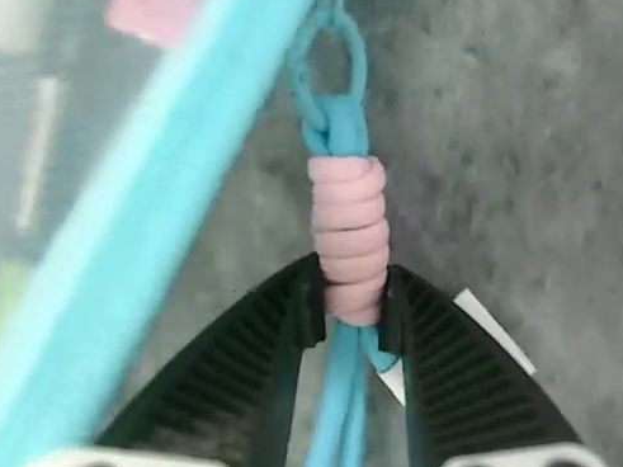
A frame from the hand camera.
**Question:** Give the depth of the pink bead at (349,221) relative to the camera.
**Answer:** 12 cm

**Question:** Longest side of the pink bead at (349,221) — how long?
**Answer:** 4 cm

